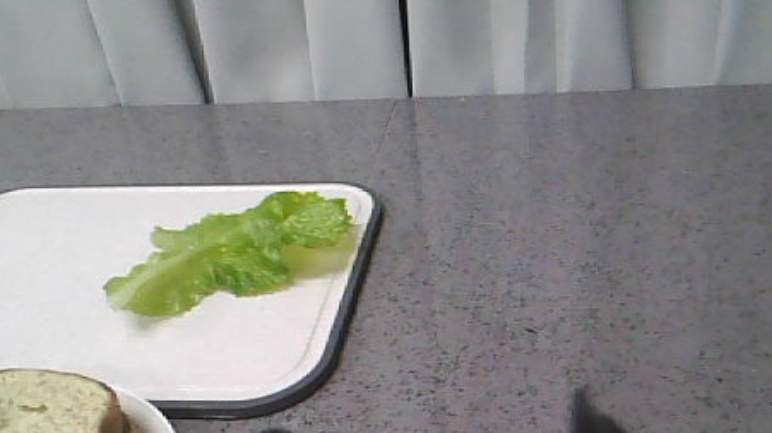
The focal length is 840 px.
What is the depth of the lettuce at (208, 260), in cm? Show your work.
True size: about 15.1 cm
Opposite edges: (105, 292), (349, 219)
Size in pixels = sqrt((349 - 105)^2 + (292 - 219)^2) = 255 px
Distance from the camera = focal length * true size / size in pixels = 840 * 15.1 / 255 = 49.7 cm
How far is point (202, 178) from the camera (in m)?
0.67
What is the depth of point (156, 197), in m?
0.63
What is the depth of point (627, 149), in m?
0.65
